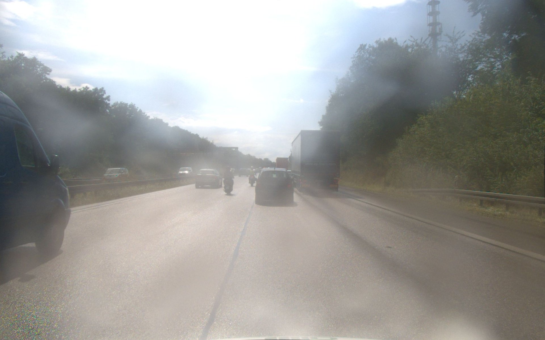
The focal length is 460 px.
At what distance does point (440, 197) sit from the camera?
22.4m

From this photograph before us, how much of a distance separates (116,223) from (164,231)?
2.74 metres

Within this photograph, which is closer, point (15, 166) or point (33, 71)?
point (15, 166)

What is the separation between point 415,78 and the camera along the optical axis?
5040 cm

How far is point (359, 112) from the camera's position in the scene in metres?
53.4

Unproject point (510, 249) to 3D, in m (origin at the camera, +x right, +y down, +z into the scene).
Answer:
(4.58, 1.54, 9.00)

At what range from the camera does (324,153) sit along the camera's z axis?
2949 cm

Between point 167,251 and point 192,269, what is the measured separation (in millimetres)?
1559

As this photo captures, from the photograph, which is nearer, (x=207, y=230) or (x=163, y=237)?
(x=163, y=237)

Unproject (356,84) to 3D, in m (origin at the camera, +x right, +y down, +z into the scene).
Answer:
(11.09, -10.90, 63.57)

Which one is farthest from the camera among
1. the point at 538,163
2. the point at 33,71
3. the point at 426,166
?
the point at 33,71

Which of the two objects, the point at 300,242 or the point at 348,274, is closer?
the point at 348,274

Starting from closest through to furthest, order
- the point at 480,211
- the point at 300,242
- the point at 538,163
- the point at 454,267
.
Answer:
the point at 454,267, the point at 300,242, the point at 480,211, the point at 538,163

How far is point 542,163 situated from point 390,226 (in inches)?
411

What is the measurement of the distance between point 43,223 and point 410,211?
1352cm

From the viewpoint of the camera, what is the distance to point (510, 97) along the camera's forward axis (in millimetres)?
23846

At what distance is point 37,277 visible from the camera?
636 centimetres

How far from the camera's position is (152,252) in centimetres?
833

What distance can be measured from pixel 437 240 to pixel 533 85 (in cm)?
1754

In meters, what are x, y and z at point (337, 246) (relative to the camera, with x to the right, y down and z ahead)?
(1.21, 1.53, 9.23)

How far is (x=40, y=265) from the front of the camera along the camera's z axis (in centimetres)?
720

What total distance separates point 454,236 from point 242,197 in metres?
15.2

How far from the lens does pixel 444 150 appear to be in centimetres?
2967
